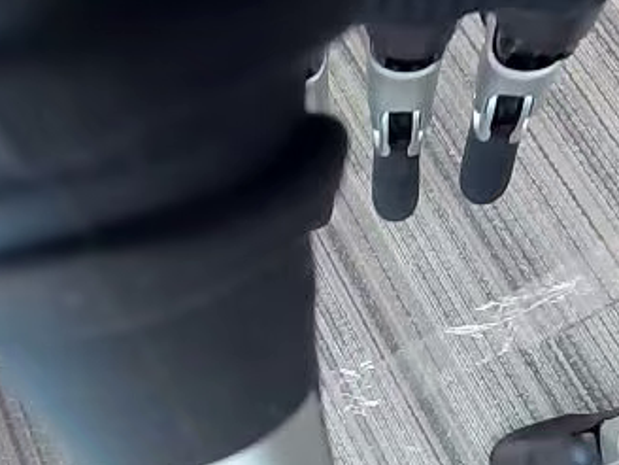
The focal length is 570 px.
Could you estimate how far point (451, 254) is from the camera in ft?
1.939

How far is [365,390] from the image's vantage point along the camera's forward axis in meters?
0.582

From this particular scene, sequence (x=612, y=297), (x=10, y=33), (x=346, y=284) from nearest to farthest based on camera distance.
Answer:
1. (x=10, y=33)
2. (x=612, y=297)
3. (x=346, y=284)

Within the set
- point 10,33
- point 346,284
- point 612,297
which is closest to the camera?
point 10,33

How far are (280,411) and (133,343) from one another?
0.051 ft

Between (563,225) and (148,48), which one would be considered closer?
(148,48)

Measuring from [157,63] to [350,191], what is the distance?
1.975 feet

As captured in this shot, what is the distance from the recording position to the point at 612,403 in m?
0.504

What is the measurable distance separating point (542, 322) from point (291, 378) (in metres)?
0.542

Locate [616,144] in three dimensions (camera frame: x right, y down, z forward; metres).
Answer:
(0.297, -0.084, 0.568)

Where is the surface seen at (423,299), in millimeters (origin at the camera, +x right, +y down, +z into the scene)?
(117, 69, 588)

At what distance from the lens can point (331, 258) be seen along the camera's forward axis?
63.4 centimetres

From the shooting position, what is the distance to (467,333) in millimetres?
564

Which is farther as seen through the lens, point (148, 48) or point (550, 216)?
point (550, 216)

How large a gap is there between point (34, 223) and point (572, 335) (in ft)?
1.848

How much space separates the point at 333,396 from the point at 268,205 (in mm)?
567

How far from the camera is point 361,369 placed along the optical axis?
0.590 meters

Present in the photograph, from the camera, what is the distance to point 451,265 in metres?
0.588

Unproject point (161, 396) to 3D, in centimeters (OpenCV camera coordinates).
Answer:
(-1.4, 1.5, 5.2)

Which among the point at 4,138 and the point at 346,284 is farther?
the point at 346,284

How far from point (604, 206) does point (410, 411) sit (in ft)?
0.901

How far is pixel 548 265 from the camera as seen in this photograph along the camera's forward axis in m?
0.557

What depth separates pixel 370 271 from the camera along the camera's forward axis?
61.6 centimetres
